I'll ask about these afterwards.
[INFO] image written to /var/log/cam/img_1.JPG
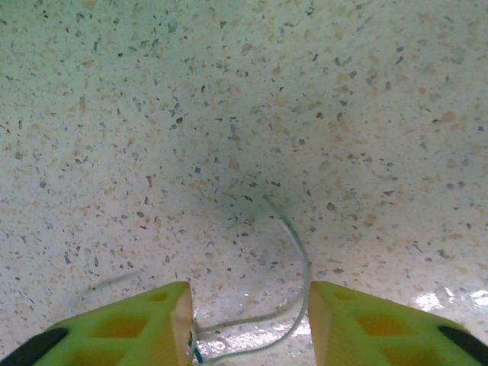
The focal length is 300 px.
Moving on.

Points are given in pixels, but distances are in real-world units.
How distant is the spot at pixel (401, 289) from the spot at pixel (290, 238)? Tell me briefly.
Estimated: 0.043 m.
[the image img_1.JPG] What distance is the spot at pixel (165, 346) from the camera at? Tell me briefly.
Its depth is about 0.066 m.
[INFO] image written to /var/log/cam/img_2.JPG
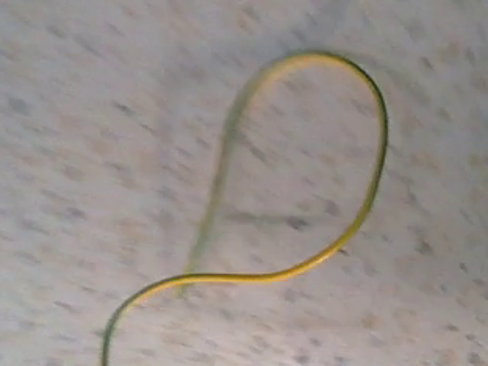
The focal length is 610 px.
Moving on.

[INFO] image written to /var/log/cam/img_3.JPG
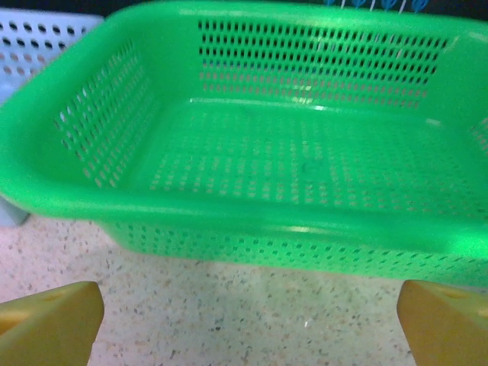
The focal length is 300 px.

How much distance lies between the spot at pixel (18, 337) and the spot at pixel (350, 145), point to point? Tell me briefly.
About 0.282 m.
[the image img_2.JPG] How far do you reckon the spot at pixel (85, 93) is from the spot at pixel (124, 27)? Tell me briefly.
roughly 0.022 m
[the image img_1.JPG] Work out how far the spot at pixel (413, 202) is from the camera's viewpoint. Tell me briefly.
The spot at pixel (413, 202) sits about 0.100 m away.
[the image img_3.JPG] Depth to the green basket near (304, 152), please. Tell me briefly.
I'd say 0.282 m.
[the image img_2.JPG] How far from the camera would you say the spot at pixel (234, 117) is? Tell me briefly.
Around 0.160 m.
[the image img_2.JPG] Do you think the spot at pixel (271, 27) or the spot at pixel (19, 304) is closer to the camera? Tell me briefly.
Looks like the spot at pixel (271, 27).
